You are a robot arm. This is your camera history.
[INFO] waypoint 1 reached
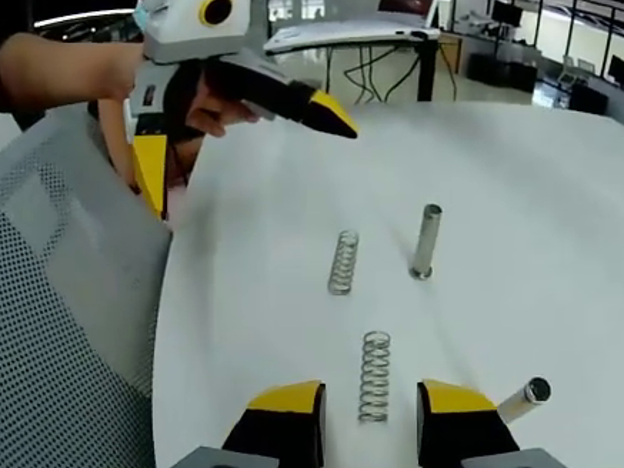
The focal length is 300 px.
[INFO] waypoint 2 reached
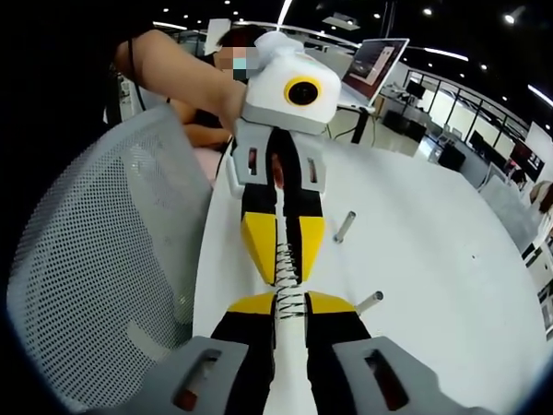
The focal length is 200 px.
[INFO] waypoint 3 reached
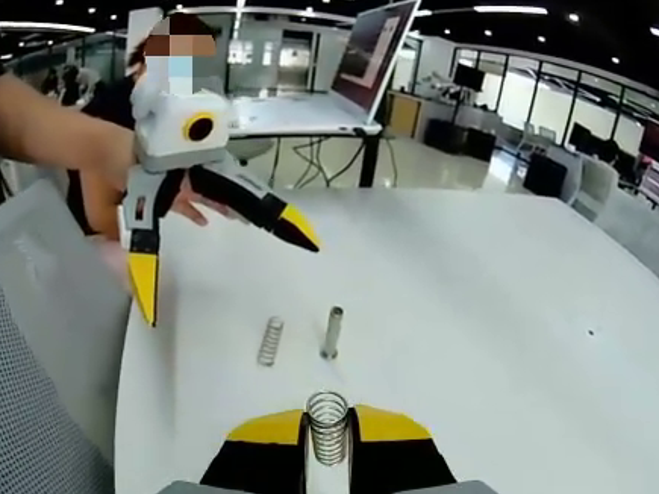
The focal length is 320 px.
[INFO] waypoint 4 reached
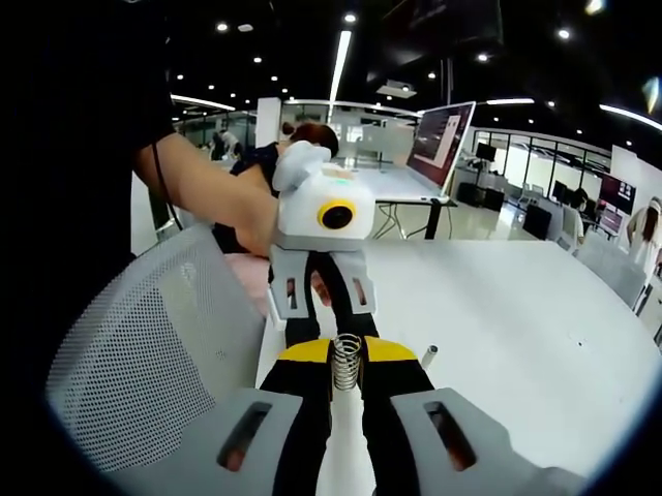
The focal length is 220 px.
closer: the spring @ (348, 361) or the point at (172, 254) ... The spring @ (348, 361)
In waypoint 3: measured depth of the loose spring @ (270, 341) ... 0.293 meters
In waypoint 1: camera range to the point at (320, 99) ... 0.220 meters
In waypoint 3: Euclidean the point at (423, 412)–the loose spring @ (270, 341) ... 0.157 meters
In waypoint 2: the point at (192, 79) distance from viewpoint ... 0.204 meters
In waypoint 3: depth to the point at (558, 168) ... 3.543 meters
